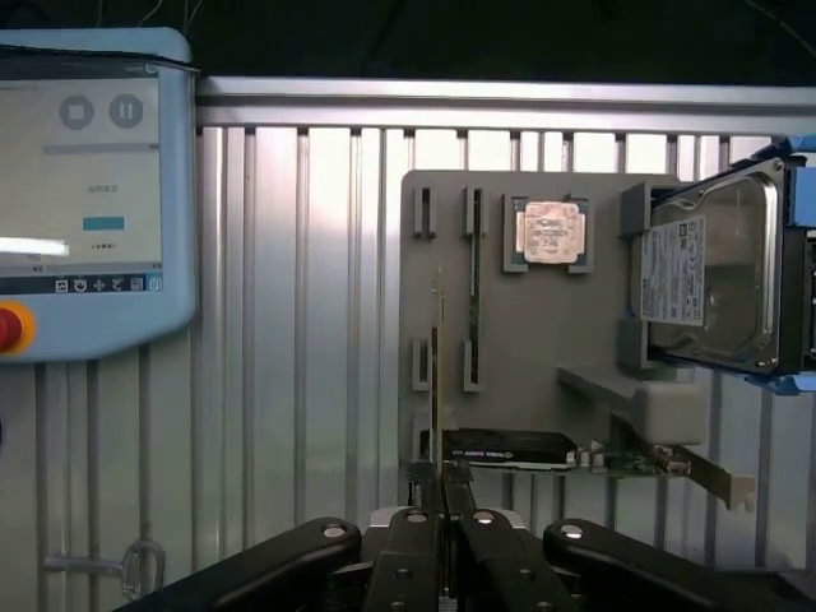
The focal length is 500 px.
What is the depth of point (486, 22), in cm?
117.7
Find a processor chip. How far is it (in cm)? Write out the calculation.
Location: (553, 228)
Edge pixels: (517, 232), (584, 232)
Size in the image = 584 - 517 = 67 px
Physical size ≈ 4.8 cm
Depth = focal length · physical size / size in the image = 500 · 4.8 / 67 = 35.8 cm
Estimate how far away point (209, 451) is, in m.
0.380
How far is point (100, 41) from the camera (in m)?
0.342
